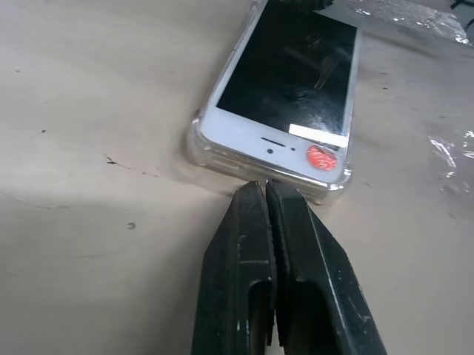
How far back from the lens is the small red sticker? Answer in inches. Tell me briefly. -> Roughly 4.4 in.
Measure the width of the small red sticker from the image. Answer in inches. Answer in a sentence. -> It measures about 0.4 in.
How far away from the viewer does the phone sit? Answer in inches. Answer in a sentence. -> It's about 4.8 in away.
